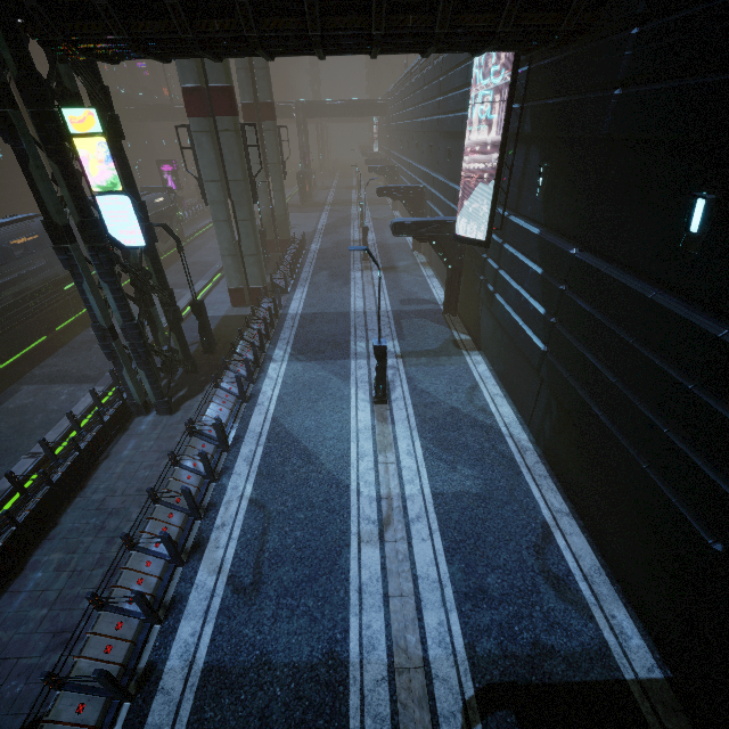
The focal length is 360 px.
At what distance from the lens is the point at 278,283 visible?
22.8m

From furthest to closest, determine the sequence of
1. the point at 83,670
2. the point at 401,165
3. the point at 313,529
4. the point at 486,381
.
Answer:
the point at 401,165, the point at 486,381, the point at 313,529, the point at 83,670

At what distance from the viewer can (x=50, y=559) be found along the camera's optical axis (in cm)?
874

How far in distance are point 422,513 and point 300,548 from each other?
322 centimetres

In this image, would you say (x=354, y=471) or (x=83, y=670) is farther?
(x=354, y=471)

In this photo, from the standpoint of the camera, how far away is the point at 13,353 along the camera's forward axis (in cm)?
1727

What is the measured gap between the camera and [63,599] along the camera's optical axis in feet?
26.2

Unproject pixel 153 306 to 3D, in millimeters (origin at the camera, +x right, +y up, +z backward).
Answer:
(-7966, 2169, -13742)

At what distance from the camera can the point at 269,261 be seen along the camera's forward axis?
27.8 metres

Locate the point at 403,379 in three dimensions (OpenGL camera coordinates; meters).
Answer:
(1.59, -0.62, -14.71)

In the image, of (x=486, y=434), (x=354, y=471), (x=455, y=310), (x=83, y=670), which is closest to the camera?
(x=83, y=670)

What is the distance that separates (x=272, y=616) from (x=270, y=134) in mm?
28400

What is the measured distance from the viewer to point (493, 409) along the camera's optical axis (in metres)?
13.1

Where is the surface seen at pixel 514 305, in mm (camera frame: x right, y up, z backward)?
(5095, 1995, -12398)

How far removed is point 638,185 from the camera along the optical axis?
7098 mm

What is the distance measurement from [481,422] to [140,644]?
34.7 feet

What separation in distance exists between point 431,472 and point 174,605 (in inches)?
276

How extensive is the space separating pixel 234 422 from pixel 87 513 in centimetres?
455

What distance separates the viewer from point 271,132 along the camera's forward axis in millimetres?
25594

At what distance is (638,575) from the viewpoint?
7434 mm

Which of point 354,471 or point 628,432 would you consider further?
point 354,471

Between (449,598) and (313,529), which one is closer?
(449,598)

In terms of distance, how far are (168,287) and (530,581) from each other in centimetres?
1431
